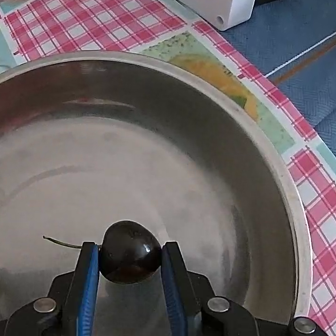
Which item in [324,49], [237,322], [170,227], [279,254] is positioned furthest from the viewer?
[324,49]

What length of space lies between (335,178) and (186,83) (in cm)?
10.6

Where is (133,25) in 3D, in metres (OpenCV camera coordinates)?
(-0.024, -0.111, 0.206)

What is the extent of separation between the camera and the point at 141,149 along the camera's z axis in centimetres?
16.2

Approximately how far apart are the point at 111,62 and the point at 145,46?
0.057 metres

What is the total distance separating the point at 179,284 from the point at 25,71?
0.472ft

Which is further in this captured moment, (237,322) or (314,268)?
(314,268)

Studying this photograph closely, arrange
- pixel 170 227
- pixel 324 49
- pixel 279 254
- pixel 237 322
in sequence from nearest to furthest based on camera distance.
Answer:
pixel 237 322 < pixel 279 254 < pixel 170 227 < pixel 324 49

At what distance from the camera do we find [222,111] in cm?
13.7

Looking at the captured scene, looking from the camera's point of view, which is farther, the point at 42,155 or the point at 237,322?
the point at 42,155

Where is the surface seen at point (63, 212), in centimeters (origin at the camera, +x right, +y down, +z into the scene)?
(-5.8, 2.5, 15.3)

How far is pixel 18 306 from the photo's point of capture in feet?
0.433

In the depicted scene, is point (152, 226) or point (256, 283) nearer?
point (256, 283)

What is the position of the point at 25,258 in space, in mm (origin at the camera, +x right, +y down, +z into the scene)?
(-79, 51, 143)

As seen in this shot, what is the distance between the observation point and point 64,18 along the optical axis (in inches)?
8.32

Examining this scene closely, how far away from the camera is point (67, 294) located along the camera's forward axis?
81mm

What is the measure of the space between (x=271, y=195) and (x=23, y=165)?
141 millimetres

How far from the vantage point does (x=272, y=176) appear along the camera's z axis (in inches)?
4.88

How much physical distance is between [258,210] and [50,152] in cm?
12.2

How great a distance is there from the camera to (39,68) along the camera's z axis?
15.1 cm

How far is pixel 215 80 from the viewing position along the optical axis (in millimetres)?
184

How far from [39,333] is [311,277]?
105mm

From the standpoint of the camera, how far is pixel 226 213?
144mm
